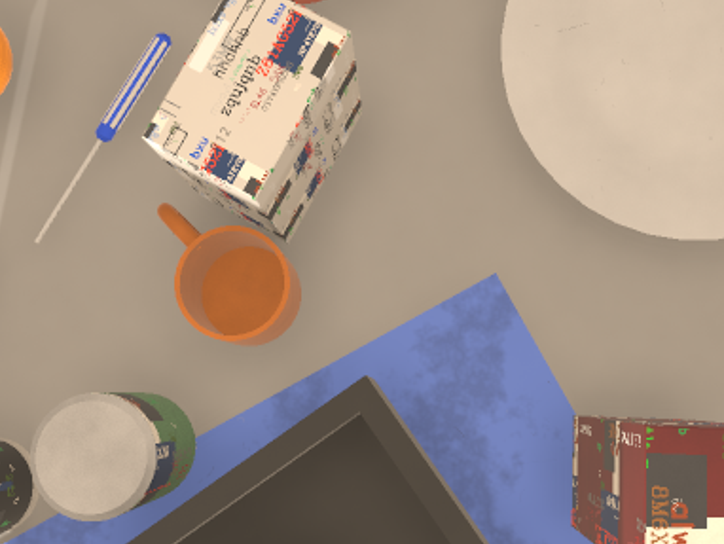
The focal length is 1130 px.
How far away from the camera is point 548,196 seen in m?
0.718

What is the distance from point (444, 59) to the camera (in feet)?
2.392

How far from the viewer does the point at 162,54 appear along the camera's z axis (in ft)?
2.384

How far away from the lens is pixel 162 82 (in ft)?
2.408

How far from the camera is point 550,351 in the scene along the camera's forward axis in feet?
2.320

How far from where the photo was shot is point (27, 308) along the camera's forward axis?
2.367 feet

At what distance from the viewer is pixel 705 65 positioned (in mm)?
719

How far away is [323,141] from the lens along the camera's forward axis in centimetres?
64.7

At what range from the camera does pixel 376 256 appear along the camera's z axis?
717 millimetres
